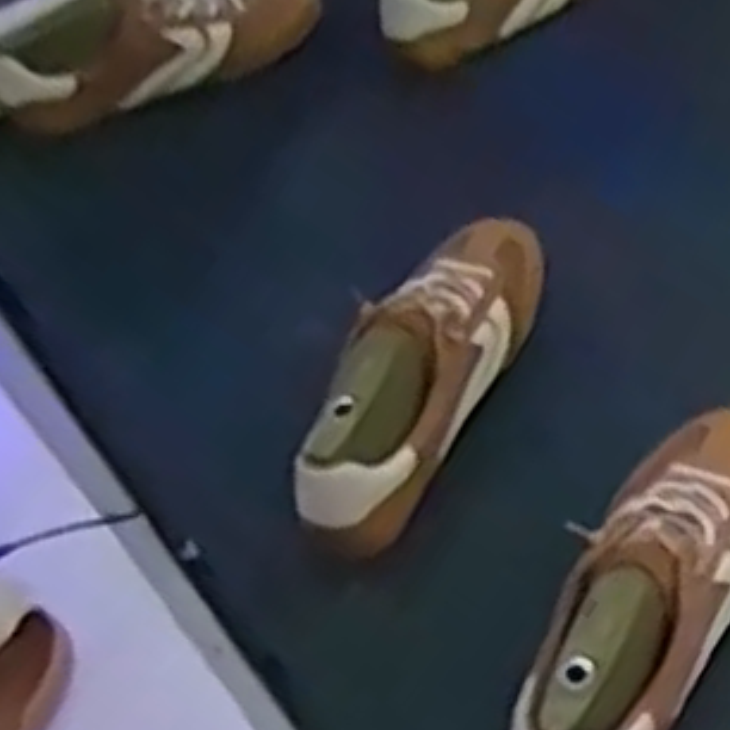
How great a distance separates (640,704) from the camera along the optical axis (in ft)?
2.257

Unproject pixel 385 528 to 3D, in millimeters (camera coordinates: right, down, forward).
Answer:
(12, 92, 830)

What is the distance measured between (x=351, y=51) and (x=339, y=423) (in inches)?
18.33

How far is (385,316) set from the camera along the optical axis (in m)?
0.855

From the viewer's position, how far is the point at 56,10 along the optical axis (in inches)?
45.07

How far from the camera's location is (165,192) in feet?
4.055

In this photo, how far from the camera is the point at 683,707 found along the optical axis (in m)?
0.724

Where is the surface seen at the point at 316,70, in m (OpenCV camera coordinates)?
(-0.039, -0.238, 1.183)

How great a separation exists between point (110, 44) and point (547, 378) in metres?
0.485

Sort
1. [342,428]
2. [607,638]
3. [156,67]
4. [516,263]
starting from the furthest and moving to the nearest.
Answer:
[156,67]
[516,263]
[342,428]
[607,638]

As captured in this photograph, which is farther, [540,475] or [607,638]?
[540,475]

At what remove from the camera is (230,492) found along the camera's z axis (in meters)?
0.838

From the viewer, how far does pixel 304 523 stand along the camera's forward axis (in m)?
0.822

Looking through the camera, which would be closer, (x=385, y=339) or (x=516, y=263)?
(x=385, y=339)

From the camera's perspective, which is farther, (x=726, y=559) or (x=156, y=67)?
(x=156, y=67)

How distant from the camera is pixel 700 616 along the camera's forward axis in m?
0.715

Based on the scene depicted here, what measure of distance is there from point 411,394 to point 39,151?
52.5cm

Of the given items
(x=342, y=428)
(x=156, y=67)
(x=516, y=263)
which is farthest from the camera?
(x=156, y=67)

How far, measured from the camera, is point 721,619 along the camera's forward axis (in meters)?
0.756

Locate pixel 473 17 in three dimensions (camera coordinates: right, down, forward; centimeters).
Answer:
(8.5, -27.3, 114.0)

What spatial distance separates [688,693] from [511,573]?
0.155 meters

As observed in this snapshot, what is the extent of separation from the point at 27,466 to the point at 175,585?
39.9 centimetres

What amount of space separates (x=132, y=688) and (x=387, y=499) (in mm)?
173
